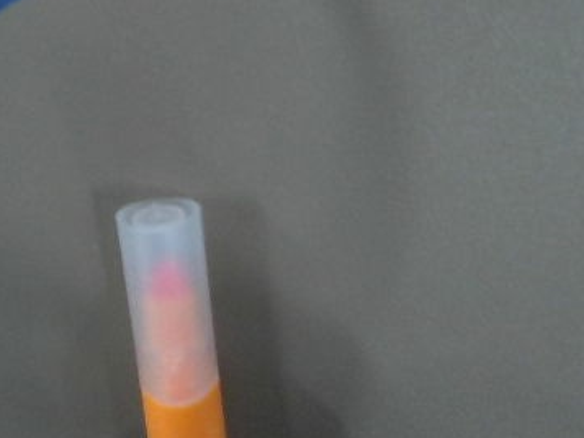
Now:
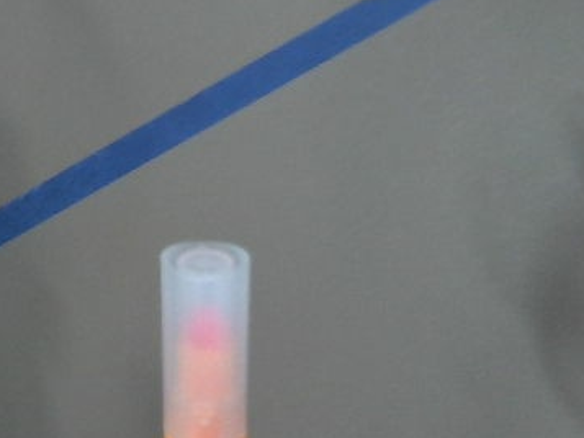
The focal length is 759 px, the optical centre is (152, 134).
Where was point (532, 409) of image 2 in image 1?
out of view
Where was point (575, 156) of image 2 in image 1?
out of view
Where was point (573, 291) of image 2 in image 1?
out of view
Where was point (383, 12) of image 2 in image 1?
out of view
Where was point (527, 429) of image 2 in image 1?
out of view
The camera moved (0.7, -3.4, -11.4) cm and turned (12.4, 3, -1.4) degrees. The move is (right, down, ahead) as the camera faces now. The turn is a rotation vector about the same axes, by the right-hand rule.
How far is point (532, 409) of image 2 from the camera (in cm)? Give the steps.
In image 1: out of view, so can't triangulate
Estimated depth ≈ 25.5 cm
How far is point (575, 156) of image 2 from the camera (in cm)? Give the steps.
In image 1: out of view, so can't triangulate
Estimated depth ≈ 24.9 cm
